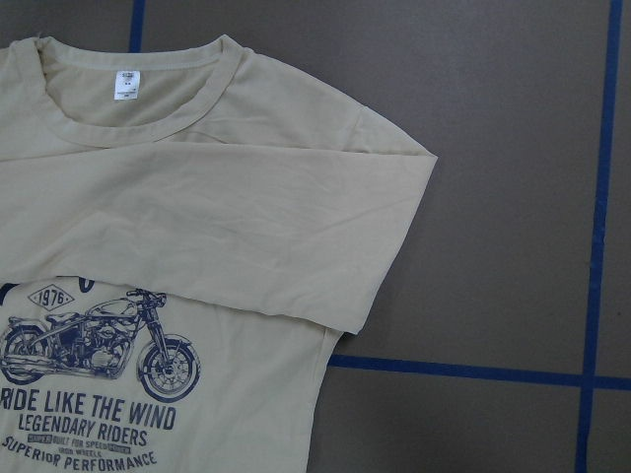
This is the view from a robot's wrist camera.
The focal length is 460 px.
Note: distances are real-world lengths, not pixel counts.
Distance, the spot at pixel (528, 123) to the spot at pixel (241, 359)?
30.5 cm
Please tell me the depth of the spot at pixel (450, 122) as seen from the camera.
37.6 cm
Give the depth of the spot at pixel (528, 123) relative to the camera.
37.4 cm
